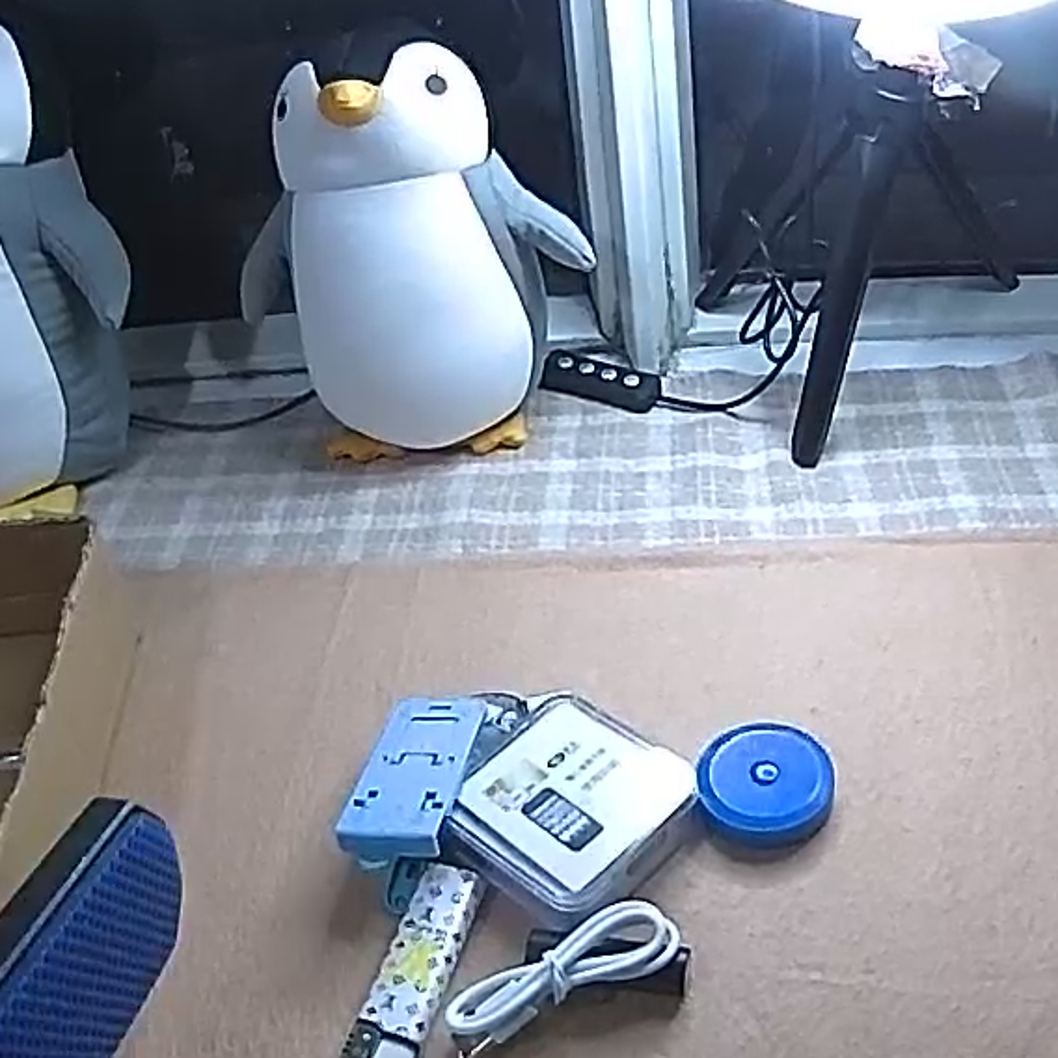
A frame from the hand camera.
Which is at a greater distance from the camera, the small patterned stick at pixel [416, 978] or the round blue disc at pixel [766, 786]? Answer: the round blue disc
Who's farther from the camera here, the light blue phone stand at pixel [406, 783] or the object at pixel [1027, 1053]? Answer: the light blue phone stand
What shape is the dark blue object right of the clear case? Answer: It is a round disc.
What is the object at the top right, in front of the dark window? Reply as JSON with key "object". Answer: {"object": "lit lamp on a black tripod"}
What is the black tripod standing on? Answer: a plaid cloth
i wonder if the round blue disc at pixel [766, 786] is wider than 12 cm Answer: no
